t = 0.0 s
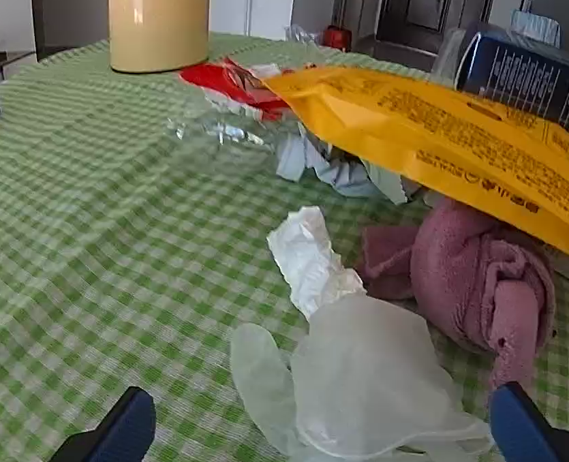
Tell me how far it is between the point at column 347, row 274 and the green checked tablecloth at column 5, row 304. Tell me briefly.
That's roughly 180 millimetres.
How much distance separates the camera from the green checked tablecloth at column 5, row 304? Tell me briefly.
I'd say 187 millimetres.
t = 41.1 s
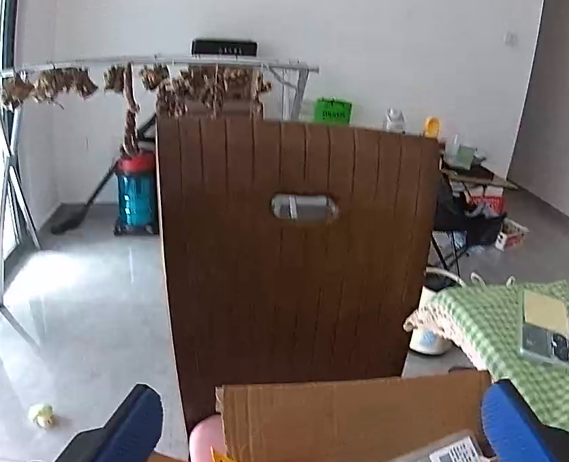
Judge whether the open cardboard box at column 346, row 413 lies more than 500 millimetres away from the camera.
No
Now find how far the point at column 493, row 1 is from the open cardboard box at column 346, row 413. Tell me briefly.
Looks like 2734 millimetres.
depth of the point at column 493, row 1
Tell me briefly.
The camera is 2153 millimetres from the point at column 493, row 1.
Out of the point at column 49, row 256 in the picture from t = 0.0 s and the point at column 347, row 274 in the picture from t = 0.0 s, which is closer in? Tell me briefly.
That's the point at column 347, row 274 in the picture from t = 0.0 s.
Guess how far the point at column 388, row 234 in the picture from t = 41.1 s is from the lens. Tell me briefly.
Depth: 591 millimetres.
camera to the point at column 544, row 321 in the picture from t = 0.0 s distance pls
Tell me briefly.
Around 155 millimetres.
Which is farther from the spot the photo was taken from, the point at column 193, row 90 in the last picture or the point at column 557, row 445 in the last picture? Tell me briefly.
The point at column 193, row 90 in the last picture, it's more distant.
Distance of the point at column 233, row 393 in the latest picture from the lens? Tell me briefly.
Roughly 378 millimetres.
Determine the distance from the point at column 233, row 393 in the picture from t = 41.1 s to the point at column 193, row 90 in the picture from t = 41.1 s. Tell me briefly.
They're about 1599 millimetres apart.
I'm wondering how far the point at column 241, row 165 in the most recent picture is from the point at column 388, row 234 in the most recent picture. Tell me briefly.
The distance is about 230 millimetres.
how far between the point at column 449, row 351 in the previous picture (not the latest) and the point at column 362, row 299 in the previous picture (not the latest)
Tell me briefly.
My estimate is 60 millimetres.
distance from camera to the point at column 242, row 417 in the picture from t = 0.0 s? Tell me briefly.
Looks like 152 millimetres.
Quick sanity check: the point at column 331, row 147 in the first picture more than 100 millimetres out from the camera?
Yes
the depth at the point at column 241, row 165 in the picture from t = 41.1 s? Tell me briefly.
Approximately 544 millimetres.
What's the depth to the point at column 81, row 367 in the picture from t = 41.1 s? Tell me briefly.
It's about 1325 millimetres away.
